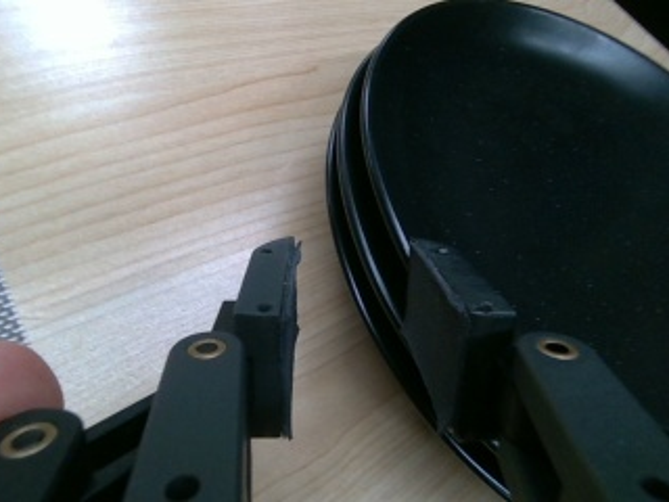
25 cm: is the surface at (80, 160) farther than that from the camera? Reply YES or NO. NO
Quick one: depth of the surface at (586, 367)? Report lengths in centimeters. 6.6 cm
Is the surface at (452, 385) less than 4 cm out from the lens? Reply YES or NO. NO
Work out how far the surface at (452, 385) is from the surface at (185, 155). Report lengths in centimeters. 12.7 cm
If I'm looking through this camera, how far away is the surface at (147, 308)? Report lengths in centimeters. 13.2 cm
What's the range from the camera to the surface at (354, 122)? Report lengths in centimeters. 14.3 cm
